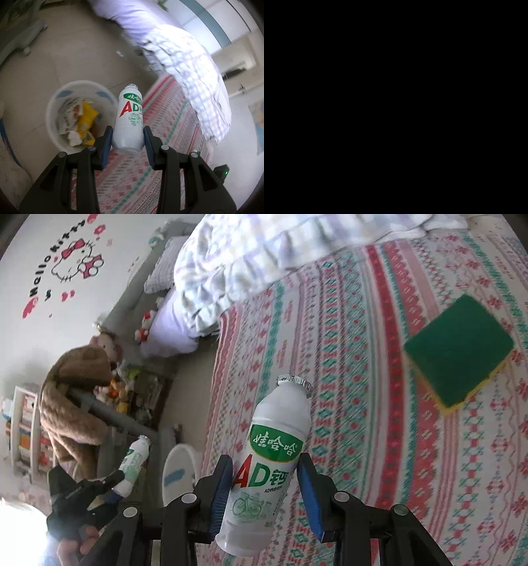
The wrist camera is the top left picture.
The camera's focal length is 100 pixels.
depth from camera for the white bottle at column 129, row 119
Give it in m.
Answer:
approximately 0.106m
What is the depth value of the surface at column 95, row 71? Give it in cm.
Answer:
approximately 59.6cm
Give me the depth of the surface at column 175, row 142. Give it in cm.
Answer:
approximately 32.6cm
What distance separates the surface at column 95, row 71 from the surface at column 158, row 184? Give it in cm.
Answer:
approximately 66.1cm
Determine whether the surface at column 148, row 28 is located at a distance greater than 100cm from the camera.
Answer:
no
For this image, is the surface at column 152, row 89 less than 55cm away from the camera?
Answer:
yes
